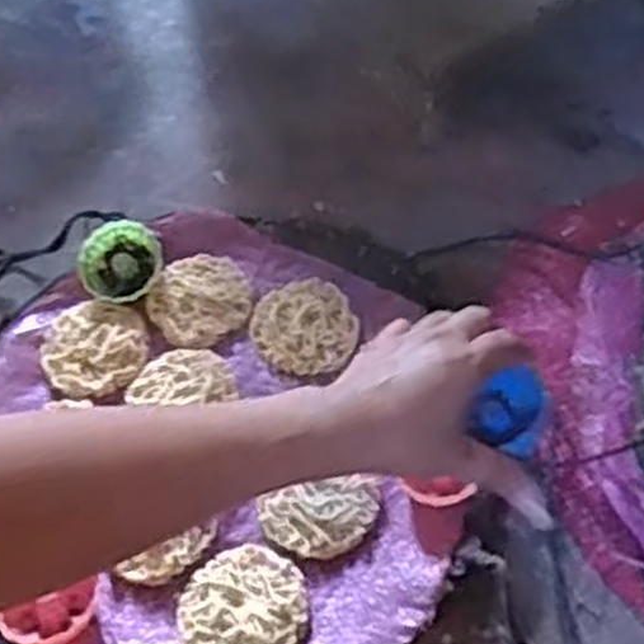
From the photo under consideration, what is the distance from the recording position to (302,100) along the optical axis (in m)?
0.862

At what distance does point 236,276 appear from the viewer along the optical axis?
0.747m

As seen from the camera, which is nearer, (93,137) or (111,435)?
(111,435)

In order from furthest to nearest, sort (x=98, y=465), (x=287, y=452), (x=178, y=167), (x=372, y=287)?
1. (x=178, y=167)
2. (x=372, y=287)
3. (x=287, y=452)
4. (x=98, y=465)

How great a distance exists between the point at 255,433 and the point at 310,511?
6.87 inches

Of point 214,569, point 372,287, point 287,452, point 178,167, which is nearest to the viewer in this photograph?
point 287,452

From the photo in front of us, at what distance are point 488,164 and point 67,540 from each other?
48.9cm

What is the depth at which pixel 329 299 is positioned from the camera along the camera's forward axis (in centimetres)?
72.5

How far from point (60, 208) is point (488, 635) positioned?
460mm

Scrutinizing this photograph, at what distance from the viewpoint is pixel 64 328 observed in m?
0.729

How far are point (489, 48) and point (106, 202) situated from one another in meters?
0.340

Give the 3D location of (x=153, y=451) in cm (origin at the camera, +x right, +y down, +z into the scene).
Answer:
(-7.5, 5.6, 44.6)

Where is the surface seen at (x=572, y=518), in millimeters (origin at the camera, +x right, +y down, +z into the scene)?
(156, 120, 638)

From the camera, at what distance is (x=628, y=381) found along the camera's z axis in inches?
25.32

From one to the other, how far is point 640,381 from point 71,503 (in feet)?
1.219

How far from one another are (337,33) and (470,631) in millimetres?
511

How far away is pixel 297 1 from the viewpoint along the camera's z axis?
2.937 feet

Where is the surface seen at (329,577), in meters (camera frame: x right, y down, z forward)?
(0.004, 0.150, 0.616)

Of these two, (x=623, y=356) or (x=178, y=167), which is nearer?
(x=623, y=356)

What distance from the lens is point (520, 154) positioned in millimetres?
786

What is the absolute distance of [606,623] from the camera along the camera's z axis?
1.990 ft

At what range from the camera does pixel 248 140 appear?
2.826 ft
